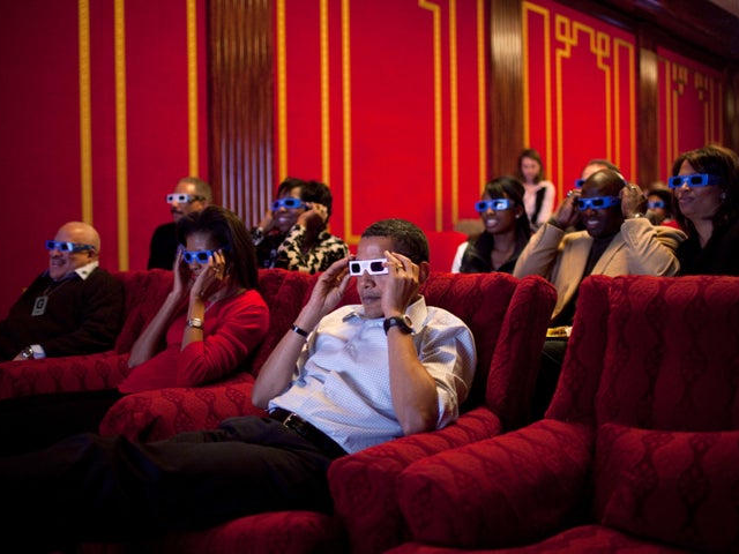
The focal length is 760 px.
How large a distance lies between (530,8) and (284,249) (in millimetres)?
4427

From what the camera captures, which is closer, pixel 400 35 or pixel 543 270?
pixel 543 270

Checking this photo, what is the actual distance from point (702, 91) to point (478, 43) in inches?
206

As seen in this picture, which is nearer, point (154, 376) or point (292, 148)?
point (154, 376)

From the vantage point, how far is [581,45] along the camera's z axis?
24.7 feet

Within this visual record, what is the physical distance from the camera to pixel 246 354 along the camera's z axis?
227 centimetres

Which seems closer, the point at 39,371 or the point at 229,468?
the point at 229,468

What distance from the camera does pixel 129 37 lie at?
4.02m

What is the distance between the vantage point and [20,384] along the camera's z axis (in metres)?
2.53

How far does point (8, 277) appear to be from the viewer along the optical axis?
12.0ft

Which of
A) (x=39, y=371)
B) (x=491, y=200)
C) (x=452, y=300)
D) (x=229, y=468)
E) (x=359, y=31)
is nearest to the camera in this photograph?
(x=229, y=468)

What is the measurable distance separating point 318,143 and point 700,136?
7.11 meters

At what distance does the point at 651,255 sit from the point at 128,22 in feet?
9.72

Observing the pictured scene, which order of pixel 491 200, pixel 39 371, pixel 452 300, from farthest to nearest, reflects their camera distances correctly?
pixel 491 200 > pixel 39 371 > pixel 452 300

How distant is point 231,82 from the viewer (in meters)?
4.39

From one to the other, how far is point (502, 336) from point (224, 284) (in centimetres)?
98

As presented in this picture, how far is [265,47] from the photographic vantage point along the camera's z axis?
453 cm

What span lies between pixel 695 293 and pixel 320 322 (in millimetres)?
934

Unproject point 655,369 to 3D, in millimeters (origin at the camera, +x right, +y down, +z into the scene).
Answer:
(610, 198, 1612)

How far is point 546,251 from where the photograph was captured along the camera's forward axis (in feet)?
9.47

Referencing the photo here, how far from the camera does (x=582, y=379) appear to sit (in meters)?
1.70

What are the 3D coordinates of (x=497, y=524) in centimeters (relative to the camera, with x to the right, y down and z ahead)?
(22, 43, 132)

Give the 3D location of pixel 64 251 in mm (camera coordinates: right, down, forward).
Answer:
(-1276, -109, 3162)
